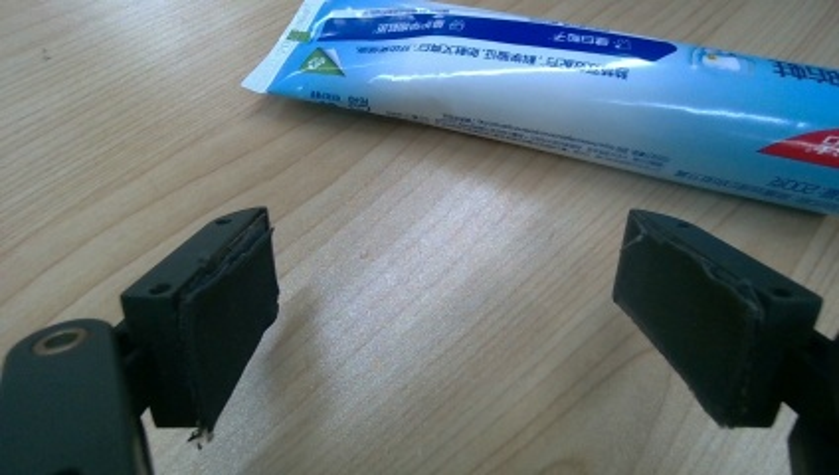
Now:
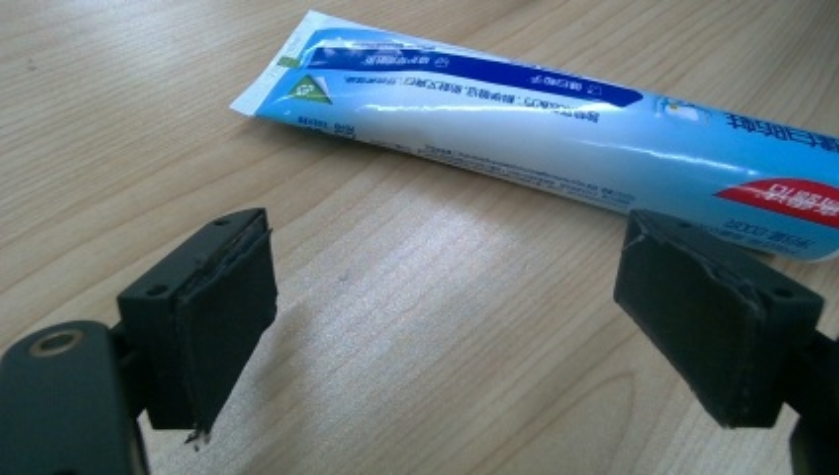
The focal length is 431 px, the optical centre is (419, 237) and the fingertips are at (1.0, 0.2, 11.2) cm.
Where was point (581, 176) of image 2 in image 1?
[610, 138]
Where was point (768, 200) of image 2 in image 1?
[821, 155]
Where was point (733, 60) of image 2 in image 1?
[775, 6]
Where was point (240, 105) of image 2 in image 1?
[251, 83]
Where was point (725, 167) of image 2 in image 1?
[770, 120]
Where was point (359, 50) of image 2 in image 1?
[370, 18]
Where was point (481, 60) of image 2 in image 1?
[499, 20]
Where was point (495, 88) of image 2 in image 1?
[515, 48]
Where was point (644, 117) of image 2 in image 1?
[678, 71]
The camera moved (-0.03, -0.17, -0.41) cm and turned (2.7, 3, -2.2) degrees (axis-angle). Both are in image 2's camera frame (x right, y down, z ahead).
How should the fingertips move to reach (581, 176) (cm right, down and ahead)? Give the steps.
Match in image 1: (610, 138)
Lens distortion: small
Without the rotation = (610, 138) rotated by (-2.7, -3, 2.2) degrees = (585, 168)
Parallax in y = 168 - 176 = -8 px, too small to triangulate
Depth by eye ≈ 13.0 cm
Right of the camera = (x - centre x) * depth / focal length = (581 - 419) * 13.0 / 431 = 4.9 cm
Down from the camera = (y - centre y) * depth / focal length = (176 - 237) * 13.0 / 431 = -1.8 cm
From the fingertips = (right, down, depth) - fingertips = (4.9, -1.8, 13.0) - (1.0, 0.2, 11.2) = (3.9, -2.0, 1.8) cm
Between the fingers? no
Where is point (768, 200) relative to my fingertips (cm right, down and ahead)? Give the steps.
Match in image 1: (821, 155)
Lens distortion: small, but the shift is too small to rely on once the turn is undone
Depth by eye ≈ 12.0 cm
Right of the camera = (x - centre x) * depth / focal length = (768 - 419) * 12.0 / 431 = 9.7 cm
Down from the camera = (y - centre y) * depth / focal length = (200 - 237) * 12.0 / 431 = -1.0 cm
From the fingertips = (right, down, depth) - fingertips = (9.7, -1.0, 12.0) - (1.0, 0.2, 11.2) = (8.7, -1.2, 0.8) cm
Between the fingers? no
